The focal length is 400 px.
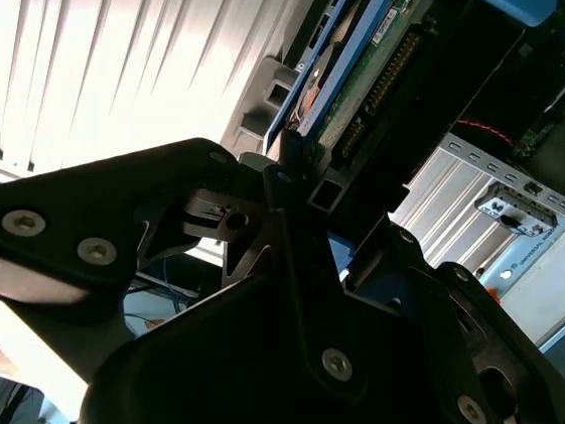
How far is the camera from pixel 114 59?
1.561 ft

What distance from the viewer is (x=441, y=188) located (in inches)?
22.15

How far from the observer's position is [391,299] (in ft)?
0.339

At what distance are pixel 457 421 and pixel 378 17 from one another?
119mm

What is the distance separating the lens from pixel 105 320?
2.87 inches

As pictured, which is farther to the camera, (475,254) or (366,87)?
(475,254)

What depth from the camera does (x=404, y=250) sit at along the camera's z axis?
118 millimetres

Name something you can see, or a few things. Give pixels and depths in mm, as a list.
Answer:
- disk [361,58]: 134 mm

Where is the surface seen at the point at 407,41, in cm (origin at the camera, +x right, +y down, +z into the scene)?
(3.3, -4.5, 10.2)

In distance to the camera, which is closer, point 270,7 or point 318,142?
point 318,142

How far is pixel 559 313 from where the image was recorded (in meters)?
0.659

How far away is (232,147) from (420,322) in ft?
1.501

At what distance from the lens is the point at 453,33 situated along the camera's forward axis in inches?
3.87

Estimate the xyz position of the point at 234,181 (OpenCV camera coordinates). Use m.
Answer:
(-0.014, -0.009, 0.113)

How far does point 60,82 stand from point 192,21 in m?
0.184

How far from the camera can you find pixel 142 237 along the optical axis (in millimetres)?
95

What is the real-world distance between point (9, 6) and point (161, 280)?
1148mm

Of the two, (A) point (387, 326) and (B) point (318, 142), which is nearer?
(A) point (387, 326)
